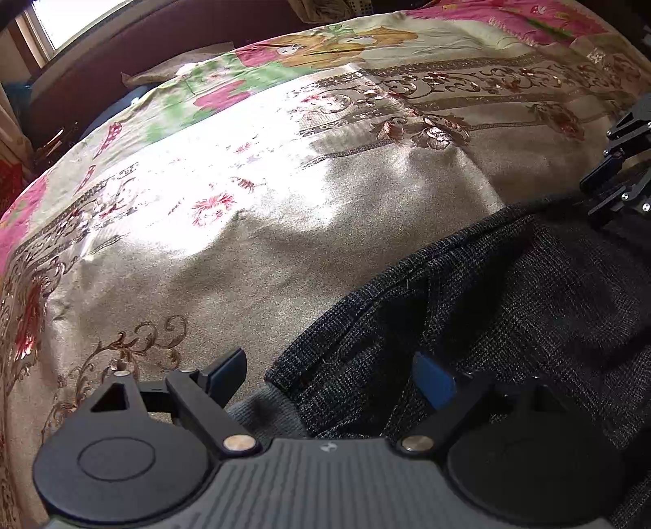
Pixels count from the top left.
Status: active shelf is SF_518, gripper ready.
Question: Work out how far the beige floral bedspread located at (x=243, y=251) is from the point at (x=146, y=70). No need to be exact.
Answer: About 60 inches.

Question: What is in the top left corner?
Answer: A bright window.

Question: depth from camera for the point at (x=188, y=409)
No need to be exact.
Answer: About 3 inches.

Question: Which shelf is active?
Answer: SF_518

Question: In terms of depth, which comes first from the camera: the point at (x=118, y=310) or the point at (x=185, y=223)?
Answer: The point at (x=118, y=310).

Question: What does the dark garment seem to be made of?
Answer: It seems to be made of dark denim or a similar woven fabric.

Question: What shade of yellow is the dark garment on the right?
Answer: It's not yellow; it's dark blue-black.

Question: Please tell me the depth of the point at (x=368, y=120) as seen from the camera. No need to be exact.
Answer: About 10 inches.

